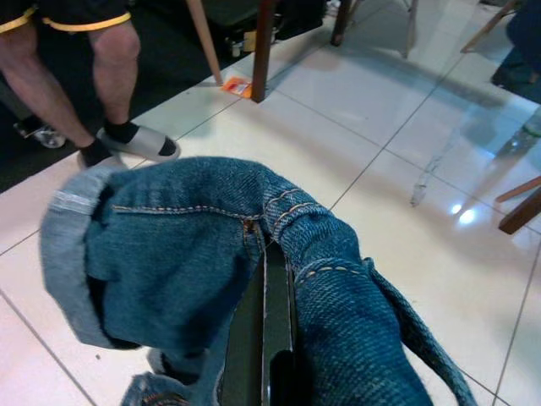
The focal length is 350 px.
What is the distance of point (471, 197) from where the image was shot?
113.0cm

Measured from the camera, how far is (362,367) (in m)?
0.065

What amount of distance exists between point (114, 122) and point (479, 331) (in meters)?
1.128

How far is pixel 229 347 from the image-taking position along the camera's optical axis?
7.3 centimetres

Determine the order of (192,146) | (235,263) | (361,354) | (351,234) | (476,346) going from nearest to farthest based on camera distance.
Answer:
(361,354)
(351,234)
(235,263)
(476,346)
(192,146)

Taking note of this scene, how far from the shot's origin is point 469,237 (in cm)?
104.1

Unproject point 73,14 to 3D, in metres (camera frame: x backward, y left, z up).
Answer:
(-0.662, 0.384, 0.362)

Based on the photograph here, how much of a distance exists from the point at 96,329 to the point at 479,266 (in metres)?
1.056

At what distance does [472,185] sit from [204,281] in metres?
1.229

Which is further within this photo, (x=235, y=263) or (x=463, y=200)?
(x=463, y=200)

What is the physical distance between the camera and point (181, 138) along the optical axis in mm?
1161

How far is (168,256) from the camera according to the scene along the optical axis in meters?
0.150

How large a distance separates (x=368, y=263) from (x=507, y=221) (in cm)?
116.8

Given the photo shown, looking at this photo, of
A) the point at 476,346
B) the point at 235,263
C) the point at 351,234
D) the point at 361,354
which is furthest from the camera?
the point at 476,346

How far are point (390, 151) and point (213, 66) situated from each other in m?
0.714

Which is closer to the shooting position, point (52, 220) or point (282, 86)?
point (52, 220)

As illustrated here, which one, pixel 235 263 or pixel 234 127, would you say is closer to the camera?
pixel 235 263

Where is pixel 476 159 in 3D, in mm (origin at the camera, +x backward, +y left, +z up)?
(-1238, -720, 159)

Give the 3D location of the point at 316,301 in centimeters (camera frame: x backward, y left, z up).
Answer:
(-7.9, -1.0, -2.2)

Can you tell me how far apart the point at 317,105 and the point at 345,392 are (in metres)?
1.343

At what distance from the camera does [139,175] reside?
0.516ft

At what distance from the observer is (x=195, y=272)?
150 mm

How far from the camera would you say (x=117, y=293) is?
168 millimetres
